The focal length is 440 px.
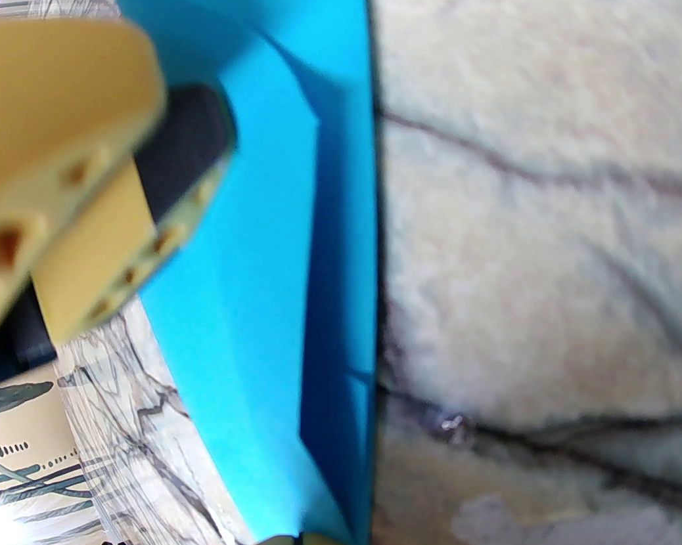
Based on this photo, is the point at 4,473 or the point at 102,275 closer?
the point at 102,275

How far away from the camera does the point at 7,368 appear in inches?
3.35

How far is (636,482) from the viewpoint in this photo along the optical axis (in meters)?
0.037

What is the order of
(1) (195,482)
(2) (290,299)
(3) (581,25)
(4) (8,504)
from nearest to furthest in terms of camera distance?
(3) (581,25) → (2) (290,299) → (1) (195,482) → (4) (8,504)

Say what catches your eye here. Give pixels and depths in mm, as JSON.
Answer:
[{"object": "blue paper", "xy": [263, 289], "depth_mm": 79}]

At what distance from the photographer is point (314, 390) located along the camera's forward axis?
0.074 meters

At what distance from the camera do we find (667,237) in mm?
34

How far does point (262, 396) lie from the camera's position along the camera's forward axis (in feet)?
0.283

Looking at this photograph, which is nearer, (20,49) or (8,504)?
(20,49)

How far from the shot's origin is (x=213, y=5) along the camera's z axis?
0.070 m

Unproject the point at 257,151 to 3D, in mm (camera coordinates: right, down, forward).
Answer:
(-14, -21, 72)

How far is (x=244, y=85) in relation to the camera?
0.070 metres

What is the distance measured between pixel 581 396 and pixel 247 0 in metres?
0.077

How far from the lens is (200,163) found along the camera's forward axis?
7.4cm

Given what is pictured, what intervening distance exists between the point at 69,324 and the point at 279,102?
6.3 cm

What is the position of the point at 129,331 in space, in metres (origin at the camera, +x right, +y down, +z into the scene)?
(-0.082, 0.022, 0.157)

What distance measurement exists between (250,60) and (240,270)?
39 millimetres

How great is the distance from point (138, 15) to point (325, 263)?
8.2 centimetres
